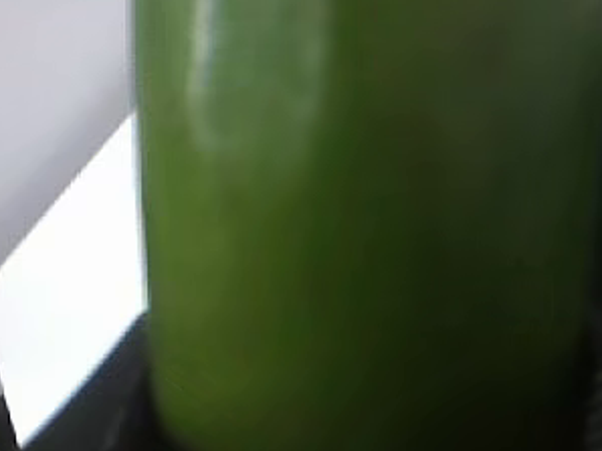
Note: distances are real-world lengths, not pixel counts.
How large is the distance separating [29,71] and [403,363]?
23.41 inches

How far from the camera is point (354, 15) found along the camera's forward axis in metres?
0.073

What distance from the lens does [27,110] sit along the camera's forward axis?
0.656 m

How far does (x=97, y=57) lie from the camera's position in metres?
0.650

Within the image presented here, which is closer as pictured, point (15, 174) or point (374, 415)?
point (374, 415)

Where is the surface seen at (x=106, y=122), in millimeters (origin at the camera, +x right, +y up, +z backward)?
(-132, 70, -683)

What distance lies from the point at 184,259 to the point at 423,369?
0.022 m

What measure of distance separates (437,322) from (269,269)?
15 mm

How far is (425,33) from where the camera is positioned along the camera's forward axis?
74 millimetres

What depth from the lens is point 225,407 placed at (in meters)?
0.088

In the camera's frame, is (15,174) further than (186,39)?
Yes

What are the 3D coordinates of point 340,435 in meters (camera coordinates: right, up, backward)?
(0.003, -0.018, -0.086)

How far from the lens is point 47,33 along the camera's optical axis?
627mm

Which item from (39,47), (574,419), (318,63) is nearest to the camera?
(318,63)

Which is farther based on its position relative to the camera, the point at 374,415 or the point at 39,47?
the point at 39,47

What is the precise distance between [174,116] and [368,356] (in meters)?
0.025

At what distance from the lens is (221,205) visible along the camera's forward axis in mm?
81

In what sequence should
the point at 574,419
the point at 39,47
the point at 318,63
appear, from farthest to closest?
1. the point at 39,47
2. the point at 574,419
3. the point at 318,63

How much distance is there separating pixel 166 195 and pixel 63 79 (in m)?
0.591

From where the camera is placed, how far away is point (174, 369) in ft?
0.302

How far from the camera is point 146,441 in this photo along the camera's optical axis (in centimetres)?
9.3

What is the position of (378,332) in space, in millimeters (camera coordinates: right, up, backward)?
(6, -9, -82)

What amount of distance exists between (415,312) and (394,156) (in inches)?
0.54
